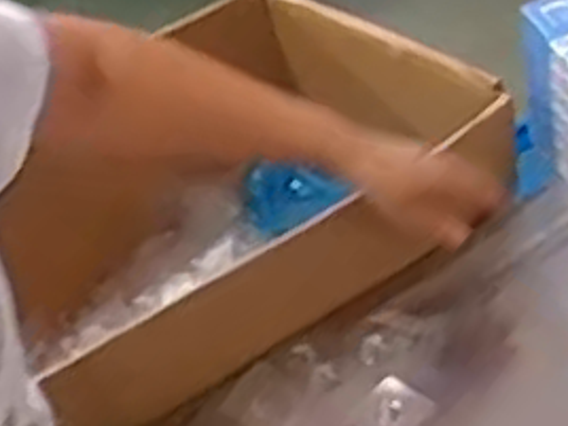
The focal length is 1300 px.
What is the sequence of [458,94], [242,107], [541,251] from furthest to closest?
[458,94] → [541,251] → [242,107]

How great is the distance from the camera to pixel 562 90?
128.5 centimetres

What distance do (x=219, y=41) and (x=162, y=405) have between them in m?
0.632

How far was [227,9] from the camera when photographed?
1.625 meters

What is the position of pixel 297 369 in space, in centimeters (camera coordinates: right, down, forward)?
(1.3, 13.8, 116.1)

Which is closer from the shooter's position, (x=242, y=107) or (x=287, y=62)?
(x=242, y=107)

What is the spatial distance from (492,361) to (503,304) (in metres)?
0.056

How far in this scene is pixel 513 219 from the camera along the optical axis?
1.269m

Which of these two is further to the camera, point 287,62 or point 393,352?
point 287,62

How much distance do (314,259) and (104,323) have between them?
1.562 ft

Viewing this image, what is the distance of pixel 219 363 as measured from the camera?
1.154 meters

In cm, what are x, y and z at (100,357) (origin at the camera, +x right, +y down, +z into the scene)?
(-14.9, 11.9, 111.2)

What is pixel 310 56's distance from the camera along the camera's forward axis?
160.3cm

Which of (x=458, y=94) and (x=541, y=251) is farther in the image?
(x=458, y=94)

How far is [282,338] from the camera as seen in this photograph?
1.161 m

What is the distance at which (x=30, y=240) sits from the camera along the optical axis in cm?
156.6

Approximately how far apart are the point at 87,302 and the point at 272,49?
1.254 feet

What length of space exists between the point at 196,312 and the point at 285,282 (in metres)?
0.078

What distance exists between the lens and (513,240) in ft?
4.116

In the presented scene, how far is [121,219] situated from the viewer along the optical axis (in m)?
1.595

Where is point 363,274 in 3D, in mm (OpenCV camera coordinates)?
(70, 54, 1150)

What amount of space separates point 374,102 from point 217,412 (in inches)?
20.19

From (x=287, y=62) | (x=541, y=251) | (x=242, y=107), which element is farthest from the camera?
(x=287, y=62)
